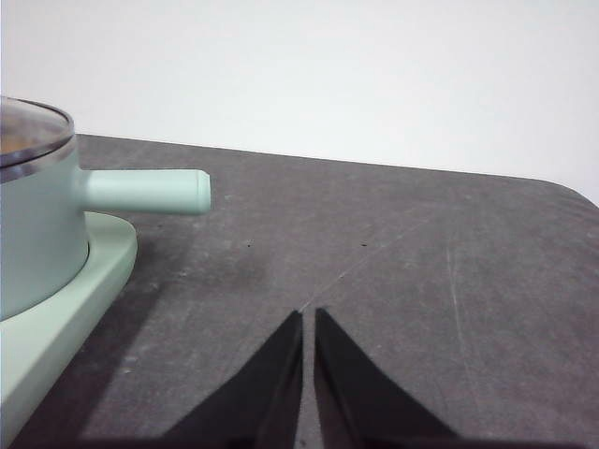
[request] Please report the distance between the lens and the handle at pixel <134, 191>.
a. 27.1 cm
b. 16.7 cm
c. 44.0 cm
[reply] a.
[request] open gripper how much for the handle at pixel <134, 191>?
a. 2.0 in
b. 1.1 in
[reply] b.
